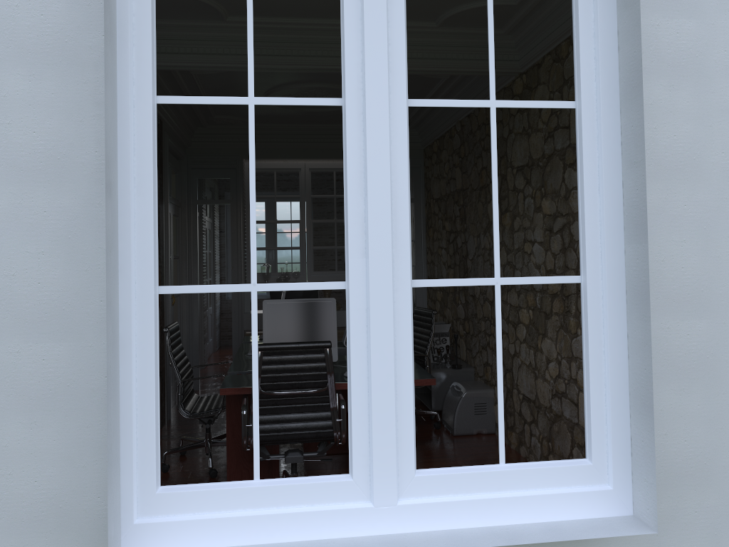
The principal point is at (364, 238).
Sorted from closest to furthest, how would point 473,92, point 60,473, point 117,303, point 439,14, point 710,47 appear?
1. point 117,303
2. point 60,473
3. point 710,47
4. point 439,14
5. point 473,92

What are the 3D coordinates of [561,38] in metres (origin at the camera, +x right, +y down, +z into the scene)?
(1.20, -1.22, 3.85)

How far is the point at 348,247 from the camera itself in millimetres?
1850

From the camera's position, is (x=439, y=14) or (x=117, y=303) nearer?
(x=117, y=303)

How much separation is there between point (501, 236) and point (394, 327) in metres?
3.30

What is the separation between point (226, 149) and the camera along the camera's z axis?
24.1 ft

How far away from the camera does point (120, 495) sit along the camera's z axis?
1731mm

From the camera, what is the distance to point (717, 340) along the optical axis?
2123mm

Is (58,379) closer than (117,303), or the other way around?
(117,303)

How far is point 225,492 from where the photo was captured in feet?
5.85

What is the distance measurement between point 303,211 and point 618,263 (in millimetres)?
6040

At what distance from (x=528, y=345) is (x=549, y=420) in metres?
0.55

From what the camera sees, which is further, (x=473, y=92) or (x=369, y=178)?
(x=473, y=92)

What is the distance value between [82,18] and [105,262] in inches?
29.0

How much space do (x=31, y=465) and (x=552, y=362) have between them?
3139 mm

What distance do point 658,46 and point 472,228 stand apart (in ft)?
12.0

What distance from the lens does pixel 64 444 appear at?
1.85 metres

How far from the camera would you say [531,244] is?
4.40 meters

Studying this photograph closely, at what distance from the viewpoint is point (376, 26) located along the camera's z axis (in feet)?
6.13

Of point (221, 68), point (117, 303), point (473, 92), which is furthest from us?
point (473, 92)

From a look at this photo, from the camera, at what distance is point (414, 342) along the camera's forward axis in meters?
5.58

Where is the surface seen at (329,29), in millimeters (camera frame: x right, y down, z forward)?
(-226, -1363, 4119)

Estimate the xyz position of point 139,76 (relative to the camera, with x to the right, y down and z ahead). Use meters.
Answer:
(-0.64, -0.46, 1.79)
